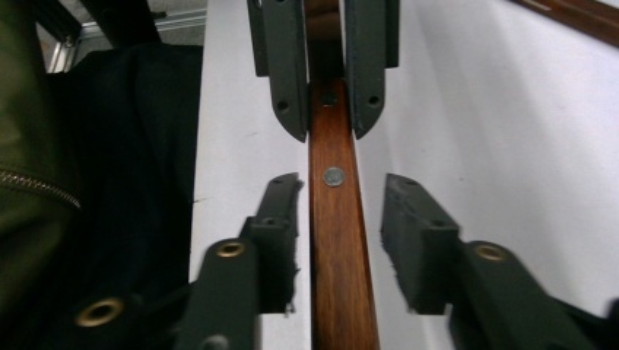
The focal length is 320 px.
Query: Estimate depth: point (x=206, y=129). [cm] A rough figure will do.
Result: 17 cm
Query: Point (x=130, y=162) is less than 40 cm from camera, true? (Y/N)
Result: Y
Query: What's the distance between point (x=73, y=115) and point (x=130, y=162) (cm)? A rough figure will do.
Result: 6 cm
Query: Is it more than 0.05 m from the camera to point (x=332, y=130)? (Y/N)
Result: Y
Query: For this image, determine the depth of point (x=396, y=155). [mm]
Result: 158 mm
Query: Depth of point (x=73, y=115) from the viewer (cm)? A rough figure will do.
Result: 25 cm
